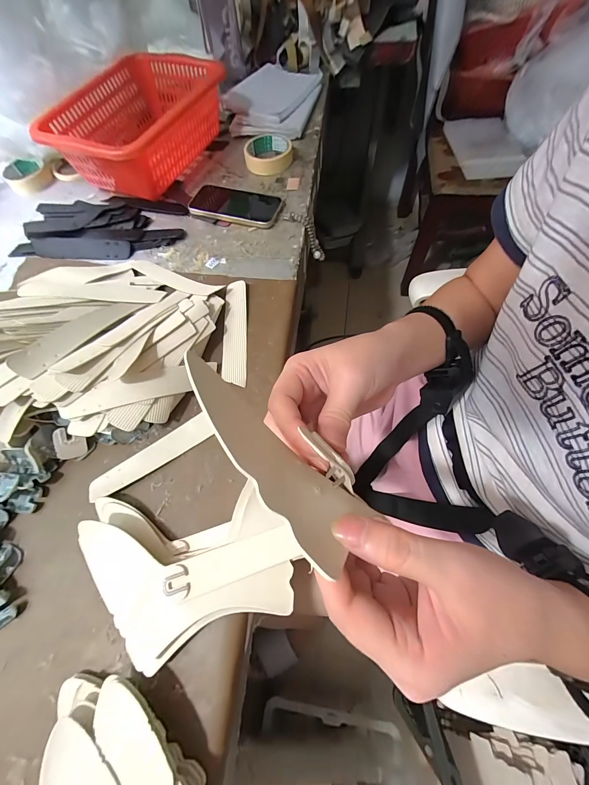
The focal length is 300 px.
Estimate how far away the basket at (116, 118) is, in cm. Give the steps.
Endpoints: (29, 126), (219, 126)
True size ≈ 36.4 cm
Size in pixels = 219 − 29 = 190 px
Distance = focal length × true size ÷ size in pixels = 300 × 36.4 ÷ 190 = 57.5 cm
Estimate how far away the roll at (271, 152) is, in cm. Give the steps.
Endpoints: (244, 154), (292, 154)
True size ≈ 9.5 cm
Size in pixels = 292 − 244 = 48 px
Distance = focal length × true size ÷ size in pixels = 300 × 9.5 ÷ 48 = 59.4 cm
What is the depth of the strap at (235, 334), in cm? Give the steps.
Endpoints: (234, 282), (234, 384)
True size ≈ 14.6 cm
Size in pixels = 384 − 282 = 102 px
Distance = focal length × true size ÷ size in pixels = 300 × 14.6 ÷ 102 = 42.9 cm
